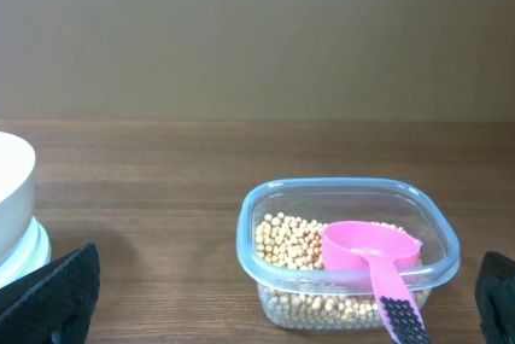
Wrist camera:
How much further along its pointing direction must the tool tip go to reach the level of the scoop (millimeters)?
138 millimetres ahead.

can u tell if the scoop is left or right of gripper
From what I can see, right.

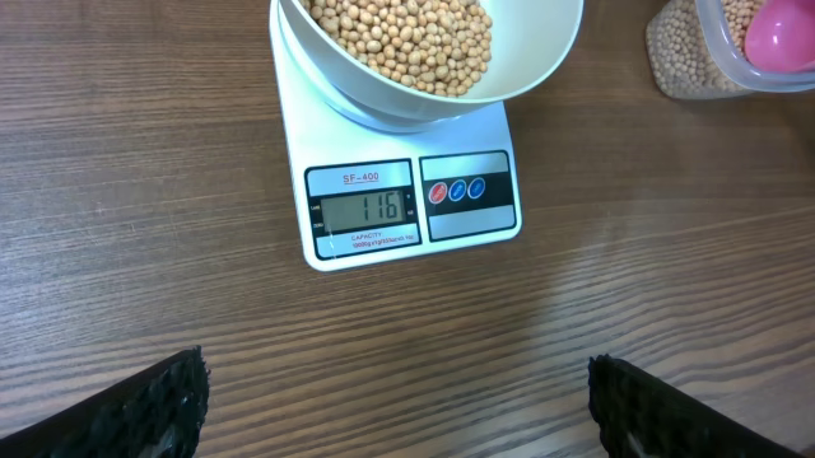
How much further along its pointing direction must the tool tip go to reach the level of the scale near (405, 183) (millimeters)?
179 millimetres ahead.

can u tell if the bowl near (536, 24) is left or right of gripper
From what I can see, right.

